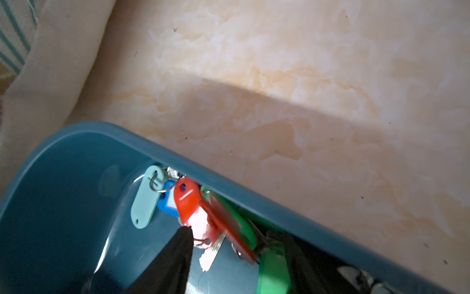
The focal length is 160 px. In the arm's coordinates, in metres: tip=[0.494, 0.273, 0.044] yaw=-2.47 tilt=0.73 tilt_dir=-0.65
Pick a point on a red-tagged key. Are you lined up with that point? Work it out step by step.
Red-tagged key: at (193, 215)
Going straight down, the gripper lands at: (240, 235)
Error right in the picture ~ -0.032 m
Error up in the picture ~ 0.008 m
Picture right, in the arm's axes = (cos(yaw), sin(yaw)) = (cos(-2.47), sin(-2.47)) = (-0.783, -0.622)
Picture up, in the arm's axes = (-sin(yaw), cos(yaw)) = (0.622, -0.783)
Move = error right * picture right + error up * picture up = -0.032 * (-0.783, -0.622) + 0.008 * (0.622, -0.783) = (0.030, 0.014) m
Goal = tip + move = (0.494, 0.273) + (0.030, 0.014) = (0.524, 0.287) m
Distance to move = sqrt(0.030**2 + 0.014**2) = 0.033 m
Lined up (within 0.02 m)? 0.033 >= 0.02, so no
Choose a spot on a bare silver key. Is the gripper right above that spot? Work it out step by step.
Bare silver key: at (209, 254)
Going straight down, the gripper lands at: (240, 235)
Error right in the picture ~ -0.026 m
Error up in the picture ~ -0.019 m
Picture right, in the arm's axes = (cos(yaw), sin(yaw)) = (cos(-2.47), sin(-2.47)) = (-0.783, -0.622)
Picture up, in the arm's axes = (-sin(yaw), cos(yaw)) = (0.622, -0.783)
Move = error right * picture right + error up * picture up = -0.026 * (-0.783, -0.622) + (-0.019) * (0.622, -0.783) = (0.009, 0.031) m
Goal = tip + move = (0.494, 0.273) + (0.009, 0.031) = (0.503, 0.304) m
Distance to move = sqrt(0.009**2 + 0.031**2) = 0.032 m
Lined up (within 0.02 m)? 0.032 >= 0.02, so no
